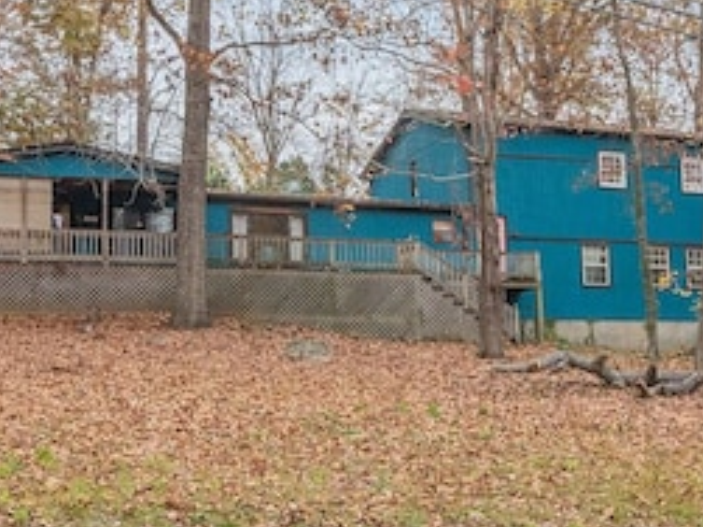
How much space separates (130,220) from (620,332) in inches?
517

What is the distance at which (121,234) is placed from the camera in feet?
68.7

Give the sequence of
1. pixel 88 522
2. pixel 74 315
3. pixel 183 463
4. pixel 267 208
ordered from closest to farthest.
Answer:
pixel 88 522 < pixel 183 463 < pixel 74 315 < pixel 267 208

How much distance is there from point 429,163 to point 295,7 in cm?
1123

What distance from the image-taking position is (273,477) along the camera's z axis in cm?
748

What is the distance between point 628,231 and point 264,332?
42.1 ft

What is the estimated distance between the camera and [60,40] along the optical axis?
2306 cm

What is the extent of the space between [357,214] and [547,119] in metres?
5.59

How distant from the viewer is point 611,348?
84.0 ft

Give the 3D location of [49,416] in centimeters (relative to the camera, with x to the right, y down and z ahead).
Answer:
(-279, 141, 954)

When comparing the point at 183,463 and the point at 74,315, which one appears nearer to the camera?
the point at 183,463

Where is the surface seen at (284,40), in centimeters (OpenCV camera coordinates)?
(-117, -394, 1778)

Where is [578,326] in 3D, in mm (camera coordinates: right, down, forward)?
(6003, 1651, 26497)

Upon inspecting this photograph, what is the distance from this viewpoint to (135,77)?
23.0 meters

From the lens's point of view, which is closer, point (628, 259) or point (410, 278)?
point (410, 278)

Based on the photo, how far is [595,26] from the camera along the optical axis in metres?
21.4

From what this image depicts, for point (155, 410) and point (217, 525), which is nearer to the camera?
point (217, 525)

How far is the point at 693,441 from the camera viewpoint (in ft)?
30.5

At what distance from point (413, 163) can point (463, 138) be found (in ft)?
20.5

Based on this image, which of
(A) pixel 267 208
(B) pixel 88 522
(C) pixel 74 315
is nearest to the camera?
(B) pixel 88 522

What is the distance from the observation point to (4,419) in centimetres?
929

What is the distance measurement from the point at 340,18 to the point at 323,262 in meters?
6.06

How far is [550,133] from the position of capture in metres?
26.7
